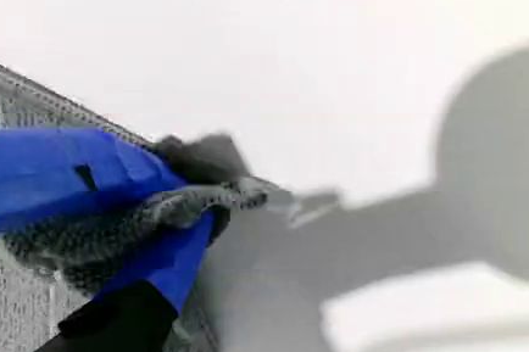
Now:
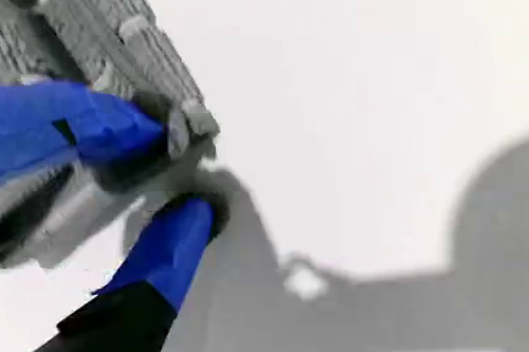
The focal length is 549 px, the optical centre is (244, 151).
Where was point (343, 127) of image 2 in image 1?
out of view
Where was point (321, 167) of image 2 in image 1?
out of view
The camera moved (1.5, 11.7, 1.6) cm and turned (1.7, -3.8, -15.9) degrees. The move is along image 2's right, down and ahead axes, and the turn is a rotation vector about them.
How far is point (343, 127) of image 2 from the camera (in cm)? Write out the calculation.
Same point in image 1: out of view, so can't triangulate
Depth by eye ~ 13.1 cm
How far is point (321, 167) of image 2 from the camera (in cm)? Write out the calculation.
Same point in image 1: out of view, so can't triangulate
Depth by eye ~ 13.6 cm
